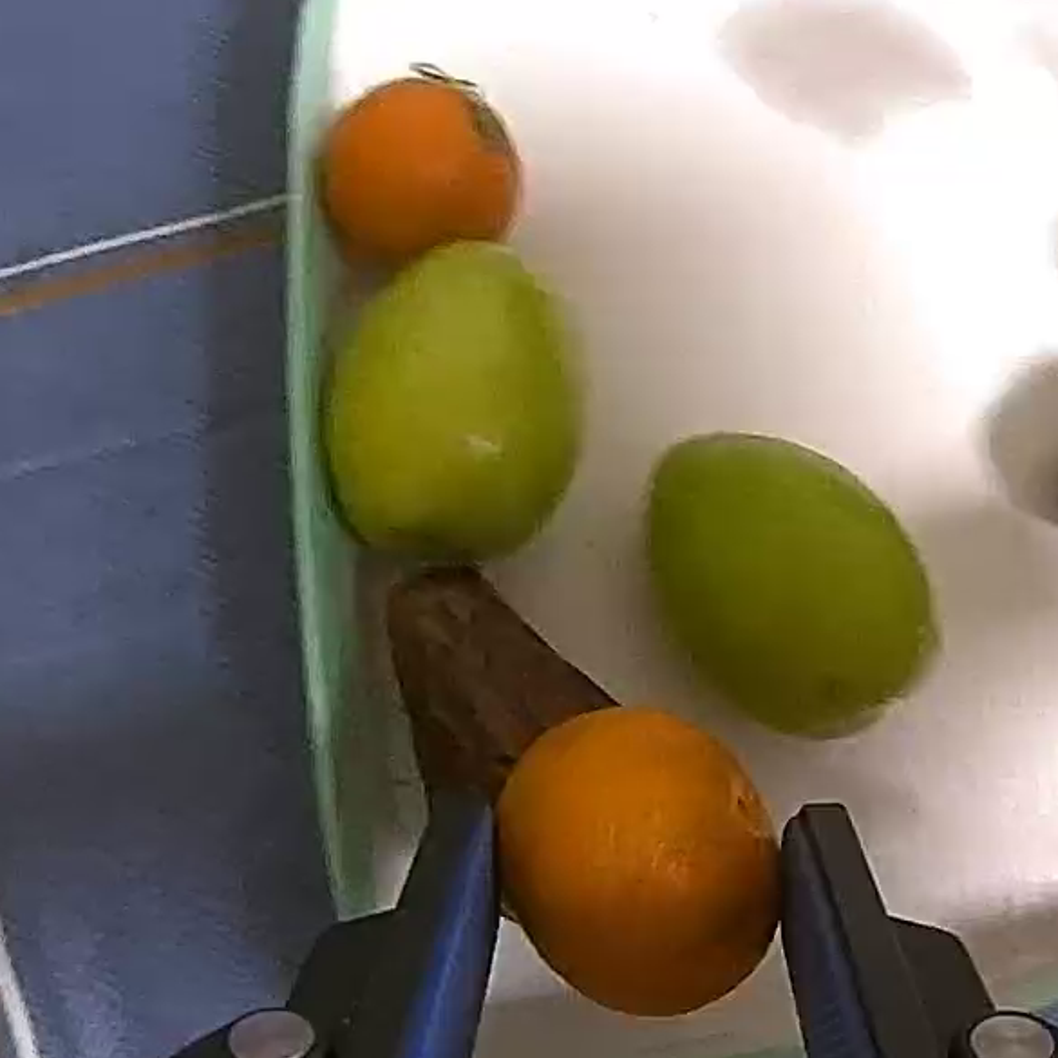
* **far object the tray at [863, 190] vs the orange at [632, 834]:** The tray.
